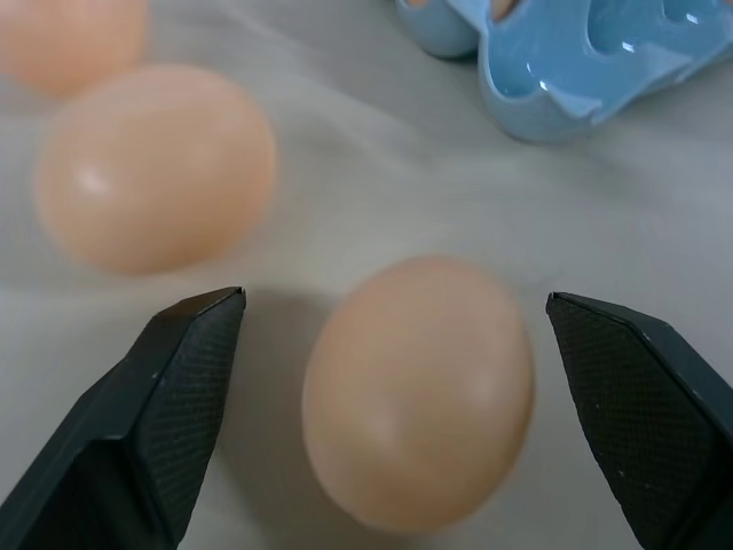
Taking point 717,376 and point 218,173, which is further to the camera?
point 218,173

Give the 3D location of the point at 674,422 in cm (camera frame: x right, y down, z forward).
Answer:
(4.4, 2.1, 6.4)

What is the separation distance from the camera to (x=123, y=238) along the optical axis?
86 mm

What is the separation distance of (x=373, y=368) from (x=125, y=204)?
5.5 cm

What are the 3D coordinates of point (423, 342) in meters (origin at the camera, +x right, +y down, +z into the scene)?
(0.010, 0.011, 0.077)

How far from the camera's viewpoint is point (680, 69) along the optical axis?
14.0cm

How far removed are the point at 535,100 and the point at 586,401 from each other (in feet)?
0.280

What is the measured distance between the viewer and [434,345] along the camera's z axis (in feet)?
0.252

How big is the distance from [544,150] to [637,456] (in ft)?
0.354

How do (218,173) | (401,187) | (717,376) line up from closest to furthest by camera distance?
(717,376) → (218,173) → (401,187)

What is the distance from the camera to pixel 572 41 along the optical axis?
0.482 ft

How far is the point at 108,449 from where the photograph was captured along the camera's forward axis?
0.185 ft

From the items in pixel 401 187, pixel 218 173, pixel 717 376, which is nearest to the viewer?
pixel 717 376

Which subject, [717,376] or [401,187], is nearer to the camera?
[717,376]

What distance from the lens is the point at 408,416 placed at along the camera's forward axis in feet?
0.235

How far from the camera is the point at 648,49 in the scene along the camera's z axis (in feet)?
0.449

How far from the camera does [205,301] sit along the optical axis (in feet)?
0.274

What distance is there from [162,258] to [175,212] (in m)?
0.011

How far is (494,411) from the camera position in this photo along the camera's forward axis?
7.7 centimetres

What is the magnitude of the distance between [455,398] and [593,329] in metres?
0.031

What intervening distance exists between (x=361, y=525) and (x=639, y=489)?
49 millimetres

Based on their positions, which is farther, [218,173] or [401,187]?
[401,187]

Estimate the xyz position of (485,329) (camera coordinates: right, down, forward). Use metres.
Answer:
(0.022, 0.010, 0.082)
